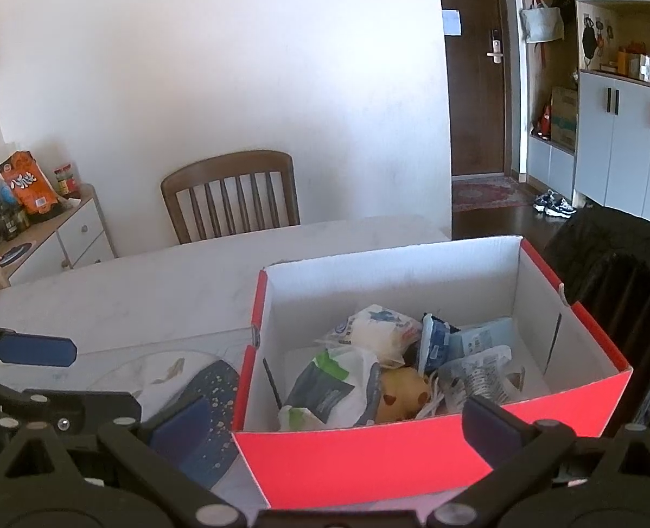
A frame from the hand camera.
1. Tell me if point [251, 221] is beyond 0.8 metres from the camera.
yes
